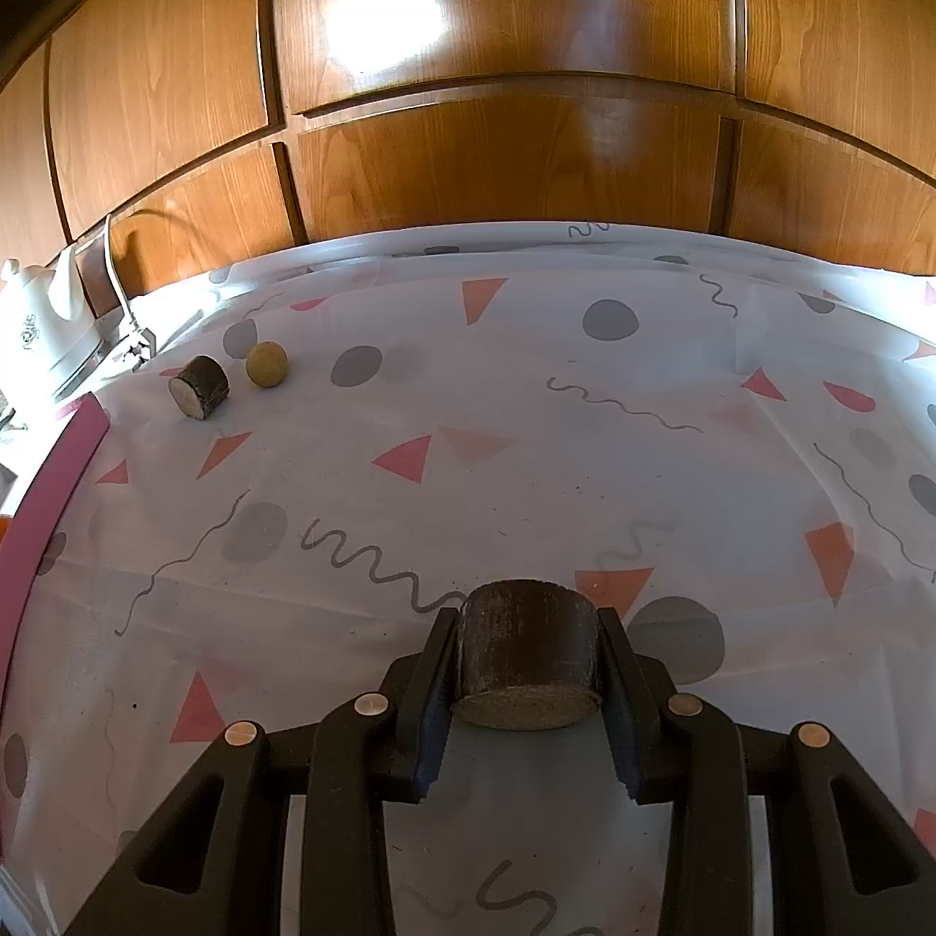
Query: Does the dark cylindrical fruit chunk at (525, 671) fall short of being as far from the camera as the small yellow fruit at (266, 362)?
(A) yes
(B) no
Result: A
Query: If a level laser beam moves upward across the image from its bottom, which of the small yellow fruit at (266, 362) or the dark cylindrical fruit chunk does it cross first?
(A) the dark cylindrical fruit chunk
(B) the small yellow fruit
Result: A
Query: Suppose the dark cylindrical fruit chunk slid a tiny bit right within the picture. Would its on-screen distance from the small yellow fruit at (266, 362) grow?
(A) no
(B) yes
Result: B
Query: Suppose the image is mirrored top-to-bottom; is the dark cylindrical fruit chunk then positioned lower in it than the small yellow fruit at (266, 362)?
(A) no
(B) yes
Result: A
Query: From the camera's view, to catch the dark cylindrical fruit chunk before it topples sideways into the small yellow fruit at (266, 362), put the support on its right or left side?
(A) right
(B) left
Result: B
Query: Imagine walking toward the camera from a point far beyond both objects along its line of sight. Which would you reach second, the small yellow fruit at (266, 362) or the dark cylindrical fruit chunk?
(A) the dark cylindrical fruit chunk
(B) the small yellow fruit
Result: A
